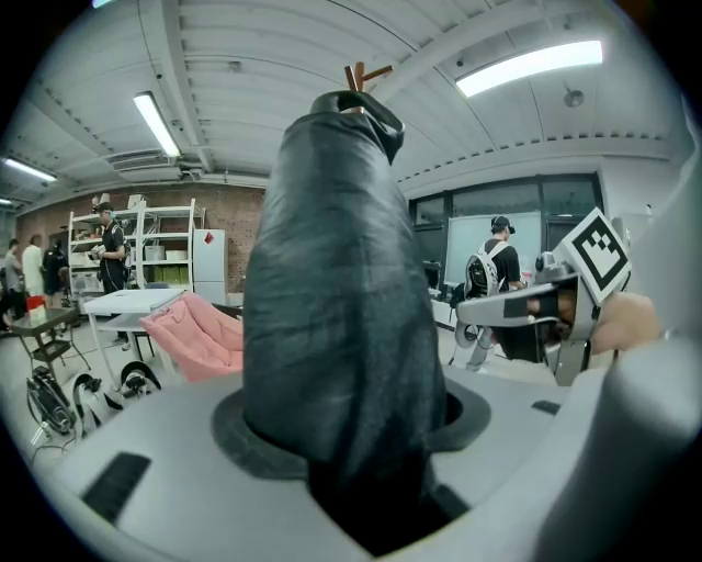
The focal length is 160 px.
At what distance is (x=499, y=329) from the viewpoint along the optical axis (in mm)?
136

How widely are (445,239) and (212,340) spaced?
3591 mm

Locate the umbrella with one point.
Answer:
(340,307)

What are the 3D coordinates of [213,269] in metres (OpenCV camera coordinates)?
(-2.186, -0.160, 2.154)

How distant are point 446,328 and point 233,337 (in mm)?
3130

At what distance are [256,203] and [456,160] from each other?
3.762 m

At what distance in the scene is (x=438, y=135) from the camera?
5.561 feet

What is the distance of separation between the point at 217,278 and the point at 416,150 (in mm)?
3734

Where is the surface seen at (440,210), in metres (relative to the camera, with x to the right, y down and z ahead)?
(1.811, -1.431, 3.028)

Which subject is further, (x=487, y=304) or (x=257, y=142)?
(x=257, y=142)

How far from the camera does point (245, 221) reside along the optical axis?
2760 millimetres

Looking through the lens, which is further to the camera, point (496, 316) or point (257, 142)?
point (257, 142)

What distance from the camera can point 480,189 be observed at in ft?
7.734

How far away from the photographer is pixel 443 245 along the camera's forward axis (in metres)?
2.945

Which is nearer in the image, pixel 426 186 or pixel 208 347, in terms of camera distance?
pixel 208 347

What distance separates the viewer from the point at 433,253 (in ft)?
10.613

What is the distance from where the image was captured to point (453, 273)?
2.845 m

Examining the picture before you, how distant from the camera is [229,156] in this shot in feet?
6.690
